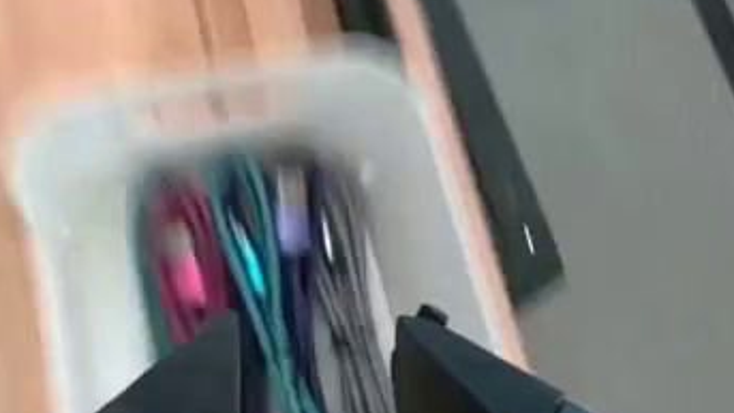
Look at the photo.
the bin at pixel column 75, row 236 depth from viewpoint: 0.264 m
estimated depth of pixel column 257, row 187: 0.256 m
